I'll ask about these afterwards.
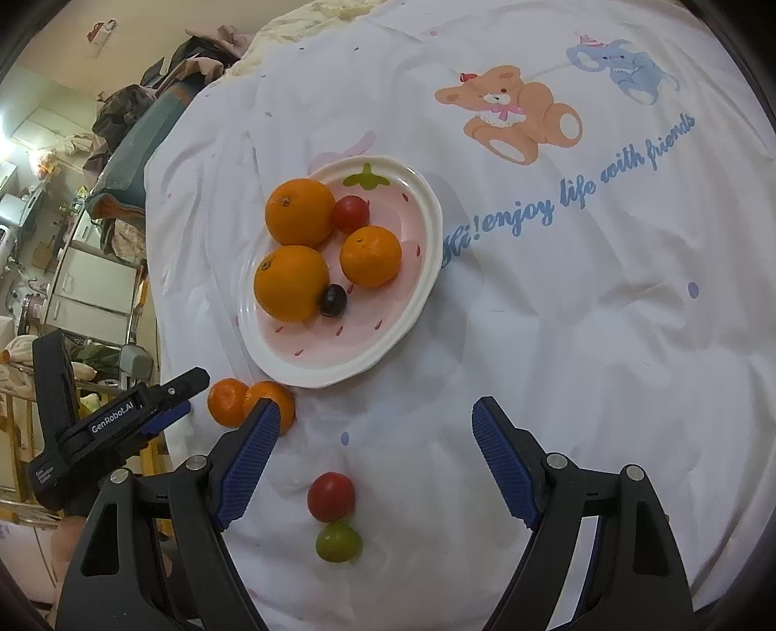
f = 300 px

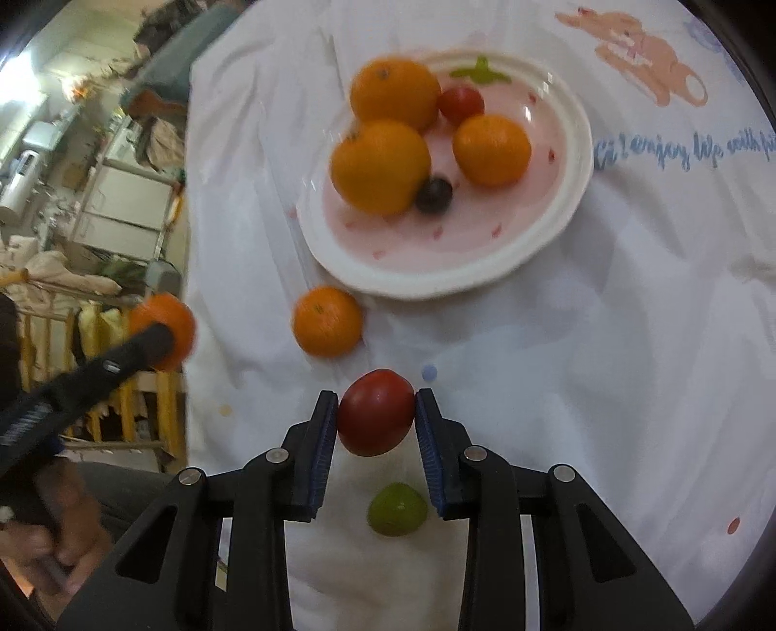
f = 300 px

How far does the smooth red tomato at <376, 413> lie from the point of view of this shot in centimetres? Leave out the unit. 11.2
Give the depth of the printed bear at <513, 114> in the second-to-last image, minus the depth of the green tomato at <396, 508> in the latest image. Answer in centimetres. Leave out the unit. 5.0
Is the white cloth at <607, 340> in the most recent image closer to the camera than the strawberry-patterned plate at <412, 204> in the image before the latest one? yes
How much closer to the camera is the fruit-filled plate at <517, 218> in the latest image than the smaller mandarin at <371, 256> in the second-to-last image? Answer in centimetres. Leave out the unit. 5.6
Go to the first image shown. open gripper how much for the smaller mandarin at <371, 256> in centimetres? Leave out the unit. 4.4
